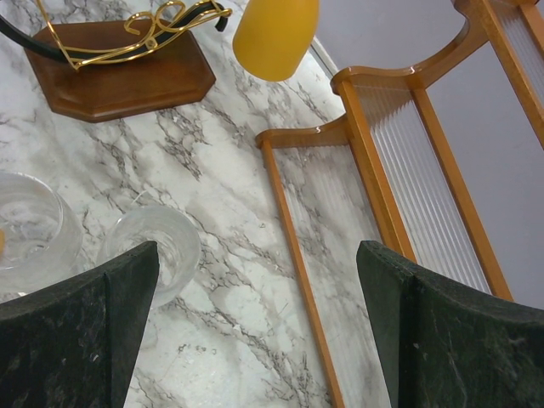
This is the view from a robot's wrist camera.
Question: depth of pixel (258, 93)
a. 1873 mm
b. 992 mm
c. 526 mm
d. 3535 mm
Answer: c

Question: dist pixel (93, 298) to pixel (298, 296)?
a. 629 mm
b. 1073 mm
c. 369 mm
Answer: c

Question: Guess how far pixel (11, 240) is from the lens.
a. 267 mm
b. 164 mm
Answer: a

